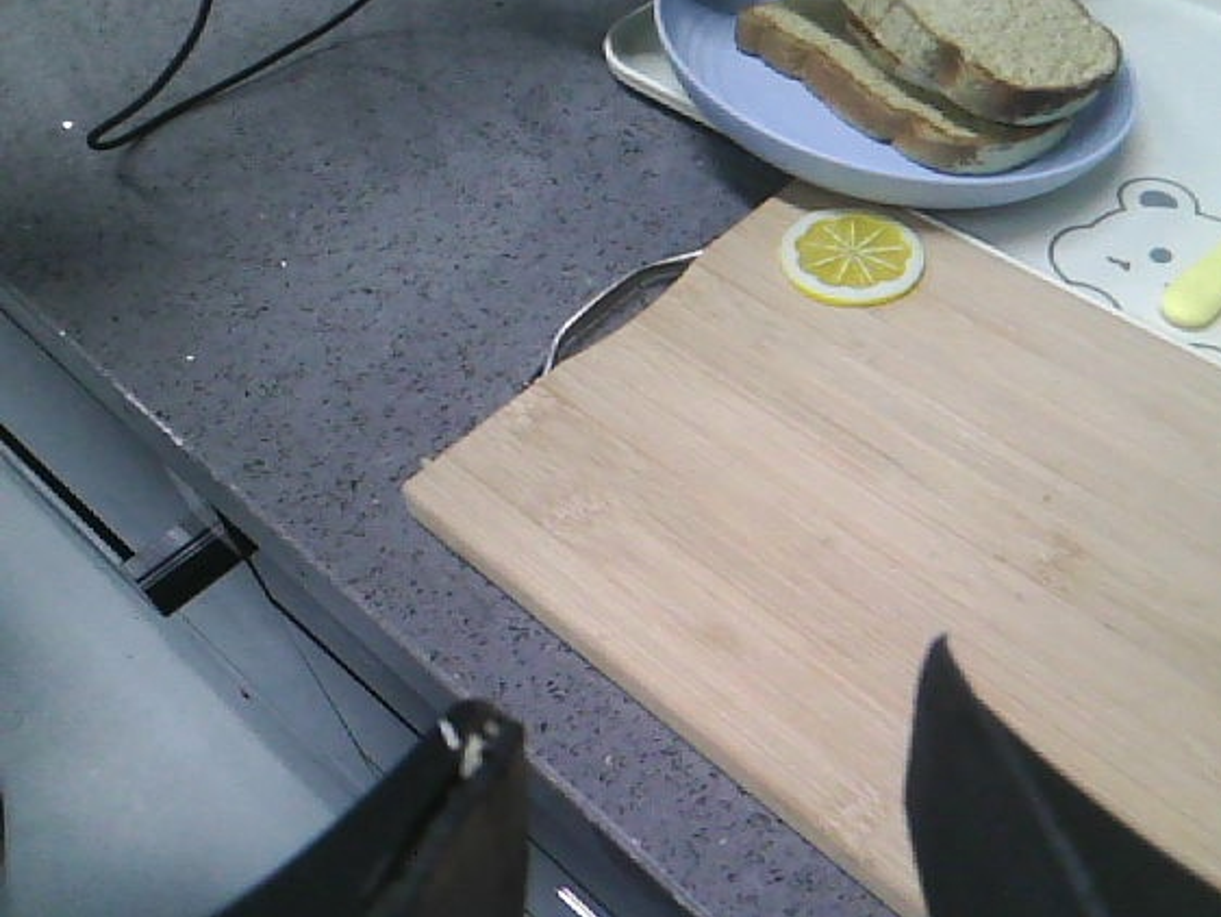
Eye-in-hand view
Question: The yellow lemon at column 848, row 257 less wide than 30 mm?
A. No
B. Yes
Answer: A

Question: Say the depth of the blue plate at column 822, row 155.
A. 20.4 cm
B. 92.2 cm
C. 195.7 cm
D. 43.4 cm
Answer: D

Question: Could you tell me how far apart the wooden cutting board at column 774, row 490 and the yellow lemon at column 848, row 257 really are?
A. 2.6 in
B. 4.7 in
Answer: B

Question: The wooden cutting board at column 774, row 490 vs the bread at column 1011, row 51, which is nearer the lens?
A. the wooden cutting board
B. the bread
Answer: A

